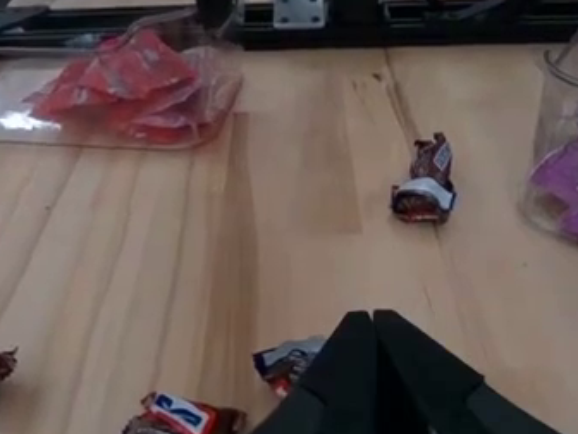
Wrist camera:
Input: Figure out the depth difference between point (198, 326) and the closer point (293, 424)
I need it in inches. Round it.
Output: roughly 10 in
Input: Where along the depth axis is point (81, 412), counting from the camera? I need it in inches. Round it.
Output: roughly 11 in
Input: Check: point (539, 130) nearer than 24 in to camera? Return a boolean.
Output: true
